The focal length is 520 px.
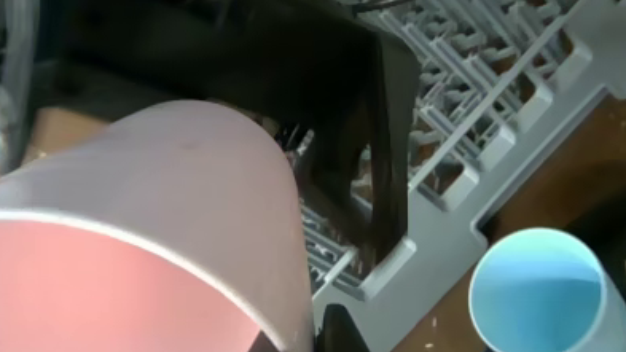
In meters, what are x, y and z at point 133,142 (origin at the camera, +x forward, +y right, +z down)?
(0.091, -0.032, -0.006)

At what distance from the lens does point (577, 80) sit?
0.373 meters

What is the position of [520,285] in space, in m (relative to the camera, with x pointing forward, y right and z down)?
(0.329, 0.129, 0.068)

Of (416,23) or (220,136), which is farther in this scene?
(416,23)

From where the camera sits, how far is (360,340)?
79 millimetres

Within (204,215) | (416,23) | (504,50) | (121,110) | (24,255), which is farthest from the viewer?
(416,23)

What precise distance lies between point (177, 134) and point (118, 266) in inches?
1.49

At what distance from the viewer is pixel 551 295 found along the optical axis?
0.335 meters

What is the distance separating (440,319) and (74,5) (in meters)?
0.382

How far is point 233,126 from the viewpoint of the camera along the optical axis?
0.120 metres

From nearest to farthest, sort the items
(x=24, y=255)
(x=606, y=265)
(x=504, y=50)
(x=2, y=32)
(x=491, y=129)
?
(x=24, y=255)
(x=2, y=32)
(x=606, y=265)
(x=491, y=129)
(x=504, y=50)

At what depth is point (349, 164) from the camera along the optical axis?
0.184m

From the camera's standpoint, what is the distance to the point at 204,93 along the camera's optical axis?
0.187m

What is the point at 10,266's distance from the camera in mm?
101

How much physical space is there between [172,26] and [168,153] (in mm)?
97

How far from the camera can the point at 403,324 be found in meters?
0.437

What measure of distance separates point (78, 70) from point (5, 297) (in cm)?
8.8

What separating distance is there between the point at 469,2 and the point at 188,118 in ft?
1.565

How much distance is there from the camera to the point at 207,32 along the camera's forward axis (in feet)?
0.567

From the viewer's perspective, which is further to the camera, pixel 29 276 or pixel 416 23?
pixel 416 23

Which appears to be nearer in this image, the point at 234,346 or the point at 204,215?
the point at 204,215

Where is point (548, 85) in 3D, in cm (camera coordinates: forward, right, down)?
(37.6, 17.3, -6.7)

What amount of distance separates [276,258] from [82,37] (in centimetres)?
12.7
